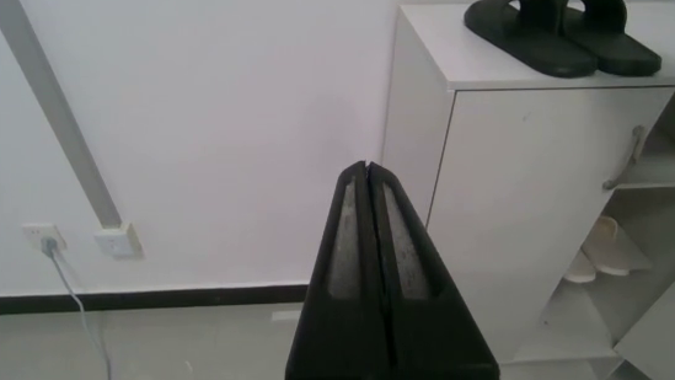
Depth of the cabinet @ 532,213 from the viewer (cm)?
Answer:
~52.8 centimeters
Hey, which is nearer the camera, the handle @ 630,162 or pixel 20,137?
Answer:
the handle @ 630,162
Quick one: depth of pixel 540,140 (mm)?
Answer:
~450 millimeters
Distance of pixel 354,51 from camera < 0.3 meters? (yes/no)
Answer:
no
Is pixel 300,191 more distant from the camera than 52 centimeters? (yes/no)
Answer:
yes
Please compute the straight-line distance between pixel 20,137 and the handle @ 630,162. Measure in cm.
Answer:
~92.8 centimeters
